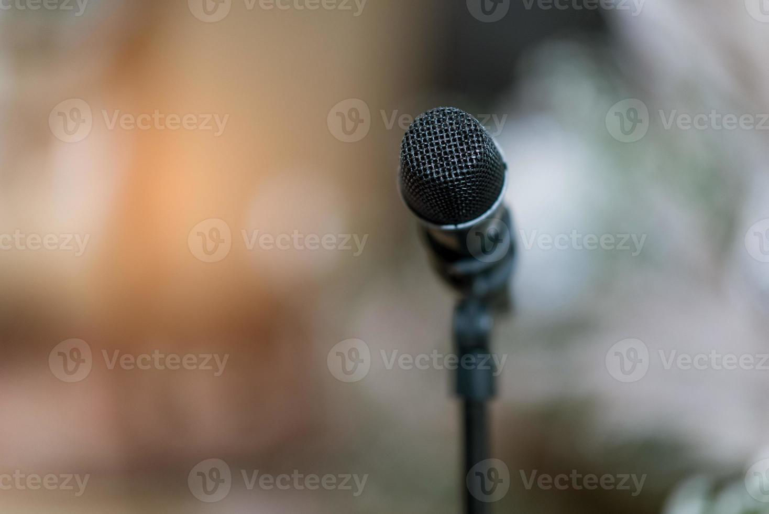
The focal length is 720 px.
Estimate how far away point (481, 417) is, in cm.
39.5
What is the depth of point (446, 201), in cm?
32.8
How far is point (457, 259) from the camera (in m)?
0.362
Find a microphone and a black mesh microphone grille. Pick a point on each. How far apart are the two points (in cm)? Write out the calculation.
Microphone: at (460, 201), depth: about 32.8 cm
Black mesh microphone grille: at (450, 167), depth: about 32.3 cm
Difference in the image plane: about 1.6 cm
Depth difference = 32.8 - 32.3 = 0.5 cm
Distance = sqrt(difference in the image plane^2 + depth difference^2) = sqrt(1.6^2 + 0.5^2) = 1.7 cm
